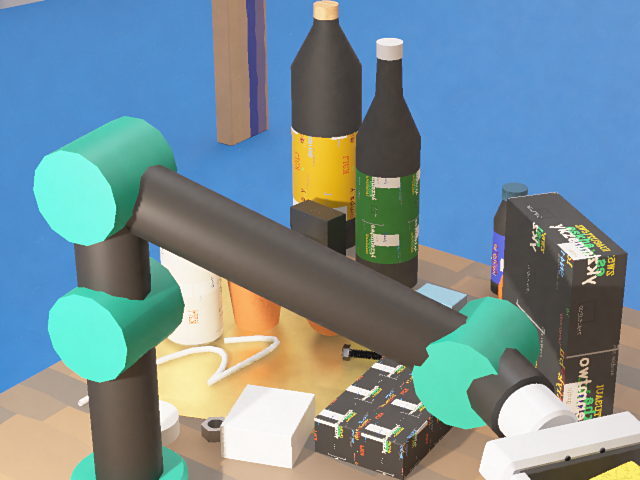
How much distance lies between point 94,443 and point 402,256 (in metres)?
0.532

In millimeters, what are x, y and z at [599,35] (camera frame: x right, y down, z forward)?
(921, -674, 4676)

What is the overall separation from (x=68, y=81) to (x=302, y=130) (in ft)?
8.755

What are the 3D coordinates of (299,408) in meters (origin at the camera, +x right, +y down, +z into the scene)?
(-0.020, 0.166, 1.397)

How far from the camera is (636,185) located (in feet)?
11.583

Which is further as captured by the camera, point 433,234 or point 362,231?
point 433,234

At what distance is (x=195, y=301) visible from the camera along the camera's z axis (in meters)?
1.557

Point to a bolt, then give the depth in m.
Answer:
[358, 353], 1.549 m

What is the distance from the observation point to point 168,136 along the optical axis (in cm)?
386.2

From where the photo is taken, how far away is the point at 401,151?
5.324 feet

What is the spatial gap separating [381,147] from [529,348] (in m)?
0.465

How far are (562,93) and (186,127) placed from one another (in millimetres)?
1111

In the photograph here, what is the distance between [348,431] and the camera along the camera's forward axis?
1360 millimetres

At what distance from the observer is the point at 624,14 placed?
4.896 meters

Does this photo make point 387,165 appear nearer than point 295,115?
Yes

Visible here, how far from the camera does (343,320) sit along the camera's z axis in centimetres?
117.9

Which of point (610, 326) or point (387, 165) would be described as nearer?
point (610, 326)

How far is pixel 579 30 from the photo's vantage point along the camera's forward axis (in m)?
4.729
